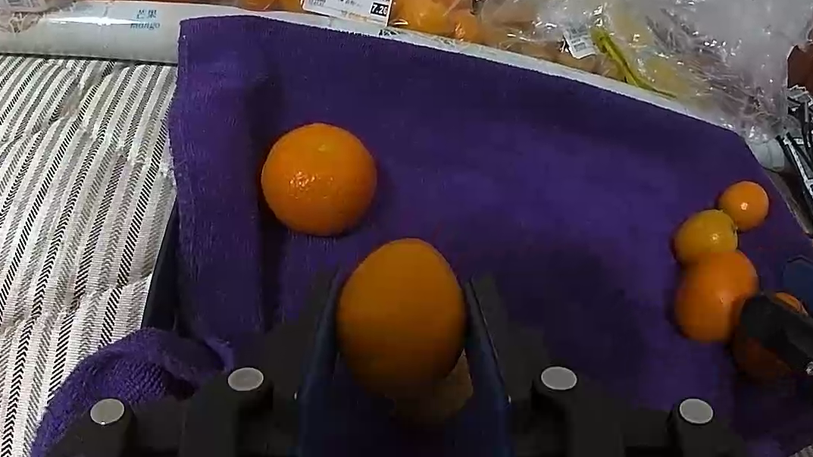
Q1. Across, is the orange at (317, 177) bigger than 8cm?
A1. No.

